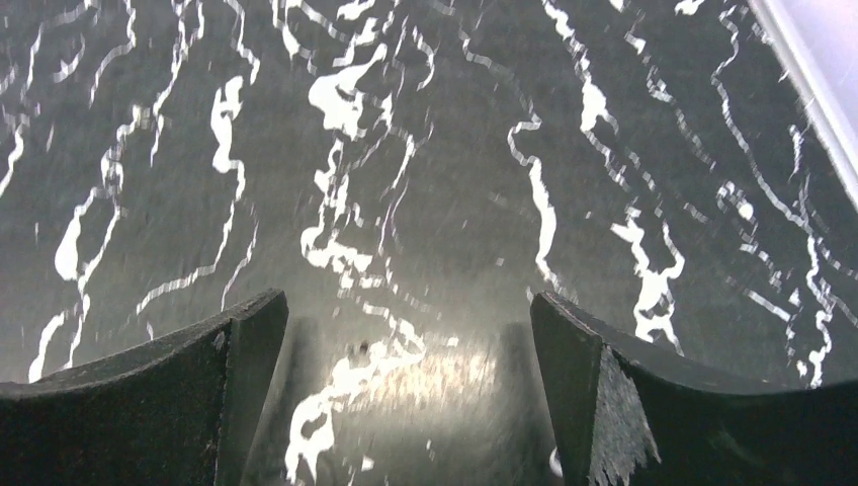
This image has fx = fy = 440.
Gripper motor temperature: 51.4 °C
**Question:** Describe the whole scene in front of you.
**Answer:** I'm looking at a dark, glossy surface covered in white, marble-like veins, with light reflecting off it near the bottom. My two gripper fingers show at the lower left and lower right, and nothing is sitting between them. A pale strip runs along the upper right edge.

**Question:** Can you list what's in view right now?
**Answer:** A marbled surface, two gripper fingers, a pale edge strip.

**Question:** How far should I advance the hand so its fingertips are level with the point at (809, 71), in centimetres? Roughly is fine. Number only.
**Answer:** 14

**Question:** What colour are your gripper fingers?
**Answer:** They are black.

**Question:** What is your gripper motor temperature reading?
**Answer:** 51.4 °C

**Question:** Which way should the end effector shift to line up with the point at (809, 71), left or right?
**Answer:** right

